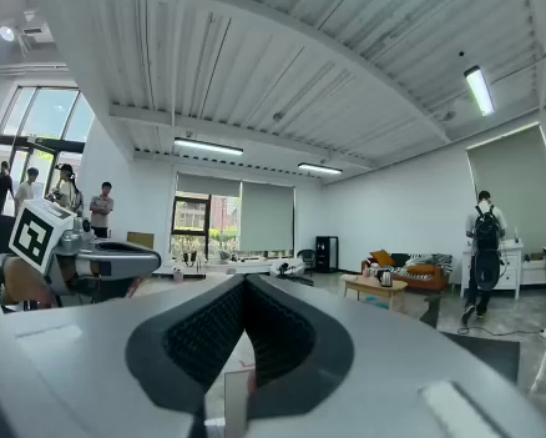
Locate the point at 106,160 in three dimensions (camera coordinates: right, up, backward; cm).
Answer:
(-393.3, 124.9, -329.6)

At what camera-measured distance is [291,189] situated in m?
5.624

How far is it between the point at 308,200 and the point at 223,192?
2.554 metres

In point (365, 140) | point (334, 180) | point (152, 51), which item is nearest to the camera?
point (152, 51)

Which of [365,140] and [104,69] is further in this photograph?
[365,140]

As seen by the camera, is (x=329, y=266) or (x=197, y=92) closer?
(x=197, y=92)

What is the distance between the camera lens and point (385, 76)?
62.40 inches

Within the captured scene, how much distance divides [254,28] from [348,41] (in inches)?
34.88

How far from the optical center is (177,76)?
5.163 ft

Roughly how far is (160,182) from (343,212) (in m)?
4.979

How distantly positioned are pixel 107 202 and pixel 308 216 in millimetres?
5030

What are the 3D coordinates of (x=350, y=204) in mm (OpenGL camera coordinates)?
(2172, 371, -5138)

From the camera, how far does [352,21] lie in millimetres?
1020

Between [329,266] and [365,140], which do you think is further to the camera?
[329,266]

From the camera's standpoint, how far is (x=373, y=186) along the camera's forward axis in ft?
14.882

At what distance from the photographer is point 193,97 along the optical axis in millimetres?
1986

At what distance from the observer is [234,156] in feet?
13.754

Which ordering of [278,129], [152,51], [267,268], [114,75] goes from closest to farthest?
[152,51] < [114,75] < [278,129] < [267,268]

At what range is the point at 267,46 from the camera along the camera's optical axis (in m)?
1.316

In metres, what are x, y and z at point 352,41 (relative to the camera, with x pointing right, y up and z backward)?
(0.804, 1.581, -1.233)

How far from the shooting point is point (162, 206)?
4.043 metres

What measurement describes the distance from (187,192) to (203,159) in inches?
37.76

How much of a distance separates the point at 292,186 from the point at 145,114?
169.52 inches
